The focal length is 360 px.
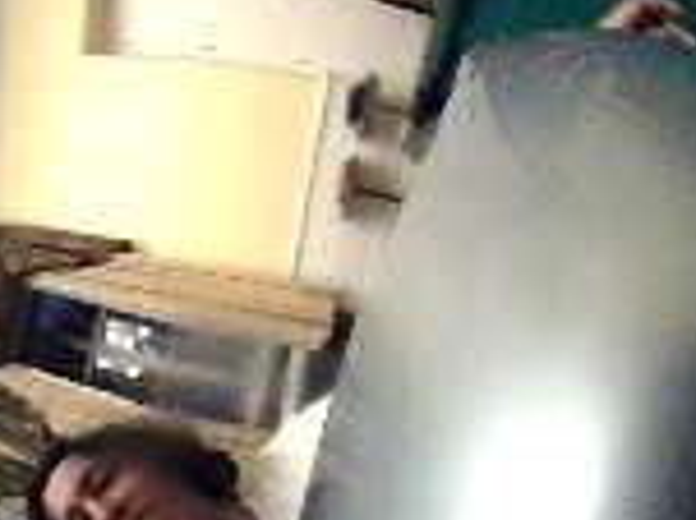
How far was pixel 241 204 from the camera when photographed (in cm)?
240.2

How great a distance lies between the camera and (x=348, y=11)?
7.373 ft

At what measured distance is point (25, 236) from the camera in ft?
6.47

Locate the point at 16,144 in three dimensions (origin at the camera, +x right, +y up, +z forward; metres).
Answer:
(-2.595, 0.937, 1.977)

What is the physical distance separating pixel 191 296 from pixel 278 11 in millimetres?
2113

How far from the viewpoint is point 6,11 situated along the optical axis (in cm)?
166.8

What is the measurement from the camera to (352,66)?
235.8 centimetres

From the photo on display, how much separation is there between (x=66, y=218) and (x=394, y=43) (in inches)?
109.87

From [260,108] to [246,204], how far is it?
695 mm

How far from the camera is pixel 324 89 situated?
7.689 ft

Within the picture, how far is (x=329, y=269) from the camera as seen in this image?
2604 mm

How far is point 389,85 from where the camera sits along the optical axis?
7.951ft

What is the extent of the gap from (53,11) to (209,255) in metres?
2.42

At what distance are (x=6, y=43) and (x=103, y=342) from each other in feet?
9.14

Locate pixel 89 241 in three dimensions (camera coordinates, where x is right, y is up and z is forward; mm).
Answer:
(-1829, 129, 2129)

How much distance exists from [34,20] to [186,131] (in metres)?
1.74

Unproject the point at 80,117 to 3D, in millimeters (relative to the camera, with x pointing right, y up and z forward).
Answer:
(-1952, 1089, 2062)

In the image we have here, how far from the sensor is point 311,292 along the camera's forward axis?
243.7cm
